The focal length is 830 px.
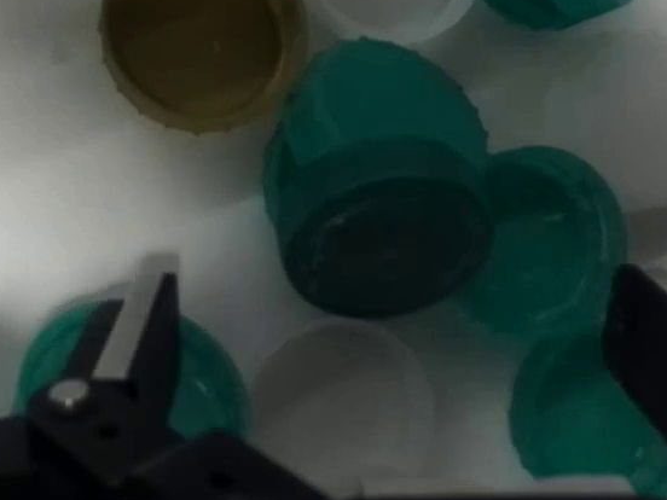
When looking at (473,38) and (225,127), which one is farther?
(473,38)

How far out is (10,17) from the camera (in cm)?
15.2

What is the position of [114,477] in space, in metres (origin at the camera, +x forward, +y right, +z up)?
(0.095, -0.025, -0.026)

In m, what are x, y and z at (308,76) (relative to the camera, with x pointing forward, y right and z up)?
(0.157, -0.005, 0.033)

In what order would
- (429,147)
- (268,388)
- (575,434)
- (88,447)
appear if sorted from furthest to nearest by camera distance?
(575,434)
(268,388)
(429,147)
(88,447)

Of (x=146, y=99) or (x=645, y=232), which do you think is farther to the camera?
(x=645, y=232)

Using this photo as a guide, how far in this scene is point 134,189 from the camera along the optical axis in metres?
0.160

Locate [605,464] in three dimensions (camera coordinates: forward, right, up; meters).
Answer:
(0.194, 0.059, -0.047)

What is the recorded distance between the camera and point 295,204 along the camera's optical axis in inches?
5.88

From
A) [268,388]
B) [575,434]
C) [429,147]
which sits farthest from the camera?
[575,434]

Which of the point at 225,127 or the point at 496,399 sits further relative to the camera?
the point at 496,399

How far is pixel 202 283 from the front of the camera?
16.5 cm

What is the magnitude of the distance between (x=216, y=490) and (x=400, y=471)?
9.5cm

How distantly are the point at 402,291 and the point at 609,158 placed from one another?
65 mm

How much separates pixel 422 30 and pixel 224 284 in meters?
0.069

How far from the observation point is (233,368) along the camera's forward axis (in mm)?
165

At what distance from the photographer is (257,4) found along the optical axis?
0.532ft

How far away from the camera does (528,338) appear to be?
0.189 metres

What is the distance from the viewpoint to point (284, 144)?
158 mm

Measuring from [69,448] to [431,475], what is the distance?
10.0 cm

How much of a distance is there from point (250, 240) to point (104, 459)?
7.6cm

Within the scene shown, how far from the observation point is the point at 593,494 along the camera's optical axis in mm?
93

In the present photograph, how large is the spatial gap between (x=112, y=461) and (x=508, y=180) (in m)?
0.114
